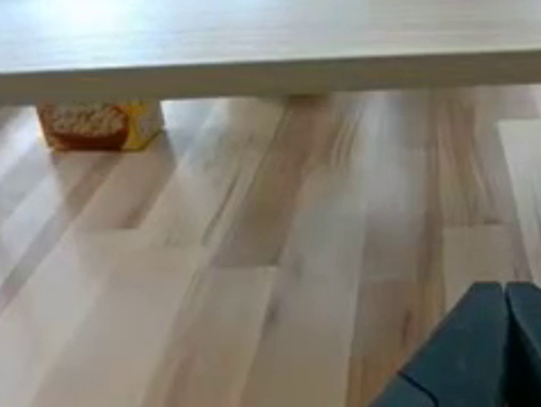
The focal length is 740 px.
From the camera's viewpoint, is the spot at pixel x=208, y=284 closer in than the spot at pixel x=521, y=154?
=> yes
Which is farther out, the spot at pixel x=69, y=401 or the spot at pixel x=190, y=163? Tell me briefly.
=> I think the spot at pixel x=190, y=163.
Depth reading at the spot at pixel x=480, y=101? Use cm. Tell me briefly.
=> It's roughly 57.2 cm from the lens.
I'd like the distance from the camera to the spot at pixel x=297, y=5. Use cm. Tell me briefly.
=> 30.7 cm, roughly.
